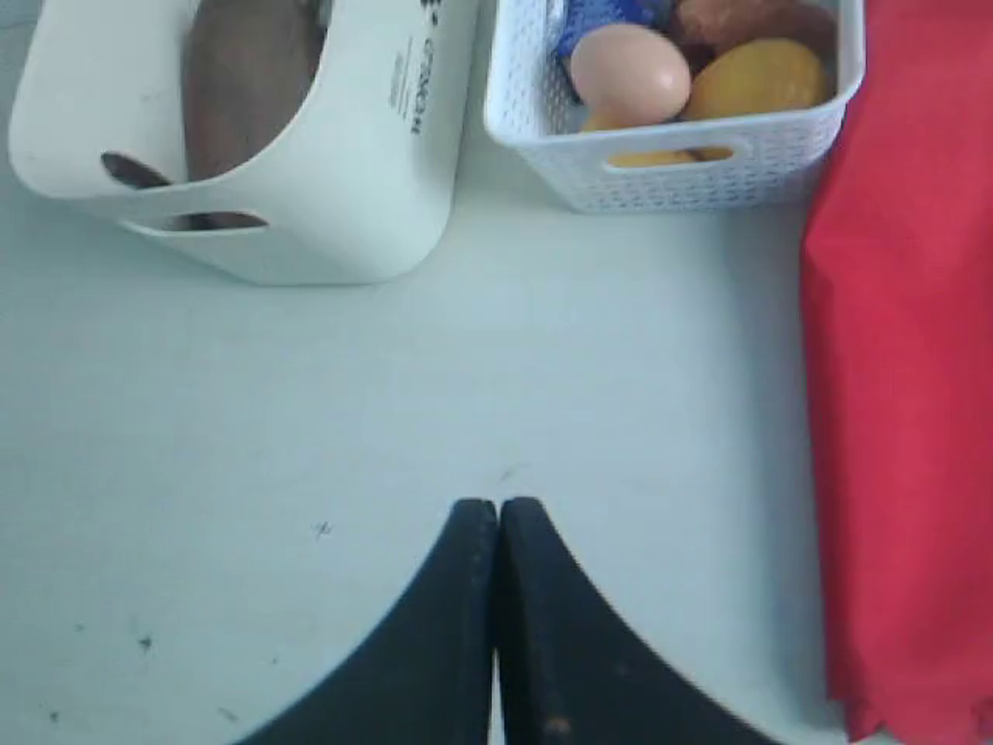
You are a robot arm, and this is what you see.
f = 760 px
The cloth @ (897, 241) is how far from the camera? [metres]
0.313m

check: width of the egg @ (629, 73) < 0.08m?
Yes

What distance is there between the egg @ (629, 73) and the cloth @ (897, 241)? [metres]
0.130m

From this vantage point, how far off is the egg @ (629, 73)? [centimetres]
33.1cm

